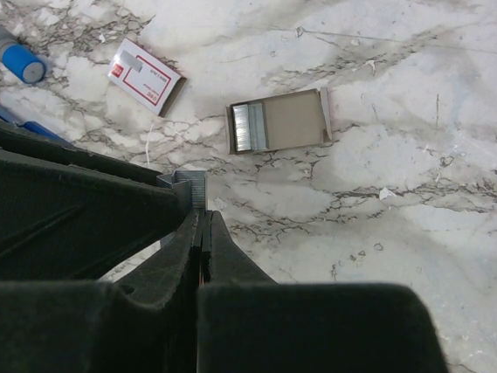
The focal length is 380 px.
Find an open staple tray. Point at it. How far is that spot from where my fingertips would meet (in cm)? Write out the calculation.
Where the fingertips would meet: pixel (207, 218), depth ≈ 14.9 cm
Open staple tray: pixel (279, 121), depth ≈ 28.7 cm
Forward = object depth - fingertip depth = 28.7 - 14.9 = 13.8 cm
Right of the fingertips ≈ 4.9 cm
Down from the fingertips ≈ -5.5 cm
Total distance = √(forward² + right² + down²) = √(13.8² + 4.9² + (-5.5)²) = 15.6 cm
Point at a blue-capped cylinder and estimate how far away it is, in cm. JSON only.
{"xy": [12, 53], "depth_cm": 36.1}
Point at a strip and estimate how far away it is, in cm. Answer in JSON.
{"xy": [191, 187], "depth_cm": 14.2}
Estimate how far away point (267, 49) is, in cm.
29.3
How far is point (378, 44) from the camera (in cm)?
26.3
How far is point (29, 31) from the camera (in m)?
0.388
